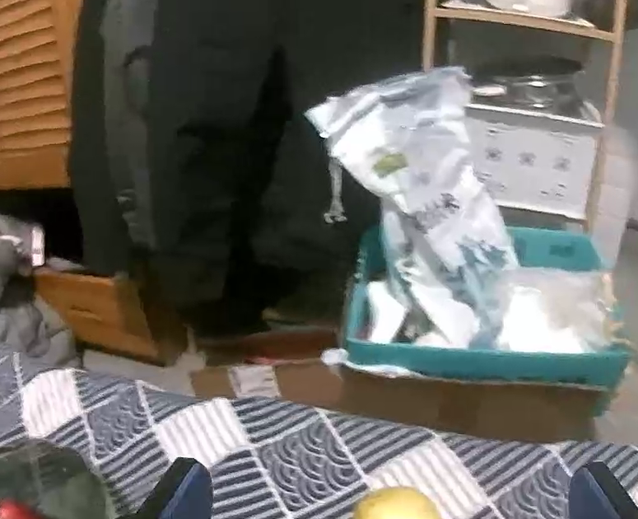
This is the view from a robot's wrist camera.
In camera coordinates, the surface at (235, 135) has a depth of 63 cm.
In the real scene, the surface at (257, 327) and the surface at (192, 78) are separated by 53 cm, point to point.
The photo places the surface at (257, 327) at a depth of 97 cm.
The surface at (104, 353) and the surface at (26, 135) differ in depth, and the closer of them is the surface at (26, 135).
